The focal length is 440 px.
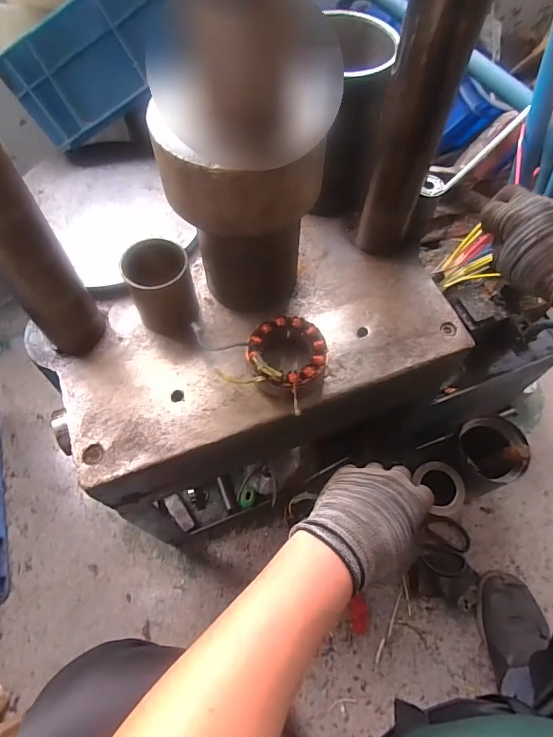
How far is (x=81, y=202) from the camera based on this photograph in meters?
0.586

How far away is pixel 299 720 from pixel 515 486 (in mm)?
584

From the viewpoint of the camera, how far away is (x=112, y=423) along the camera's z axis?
460 mm

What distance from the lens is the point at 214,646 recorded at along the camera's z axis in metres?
0.300

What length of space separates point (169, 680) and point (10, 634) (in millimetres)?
642

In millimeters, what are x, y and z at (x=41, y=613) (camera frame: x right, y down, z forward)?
(-409, 426, 761)

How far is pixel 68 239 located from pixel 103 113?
0.602 ft

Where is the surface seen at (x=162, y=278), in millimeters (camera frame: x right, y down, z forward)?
(-120, -94, 461)

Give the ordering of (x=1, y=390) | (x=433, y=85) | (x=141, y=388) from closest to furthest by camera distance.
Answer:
1. (x=433, y=85)
2. (x=141, y=388)
3. (x=1, y=390)

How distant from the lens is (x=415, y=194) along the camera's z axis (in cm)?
50.7

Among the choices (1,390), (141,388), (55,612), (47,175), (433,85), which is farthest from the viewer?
(1,390)

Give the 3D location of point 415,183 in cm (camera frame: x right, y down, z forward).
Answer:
(15.7, -20.9, 49.5)

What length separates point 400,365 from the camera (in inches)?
19.78

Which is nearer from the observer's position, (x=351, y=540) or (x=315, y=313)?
(x=351, y=540)

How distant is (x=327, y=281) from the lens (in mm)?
552

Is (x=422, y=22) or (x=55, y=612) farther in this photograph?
(x=55, y=612)

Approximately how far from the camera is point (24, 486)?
34.07 inches

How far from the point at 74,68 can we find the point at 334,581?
0.655m

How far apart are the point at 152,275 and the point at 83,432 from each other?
179mm

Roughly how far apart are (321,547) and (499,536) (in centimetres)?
66.0

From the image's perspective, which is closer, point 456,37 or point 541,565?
point 456,37

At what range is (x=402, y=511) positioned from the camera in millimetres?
380

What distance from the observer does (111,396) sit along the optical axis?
0.476m
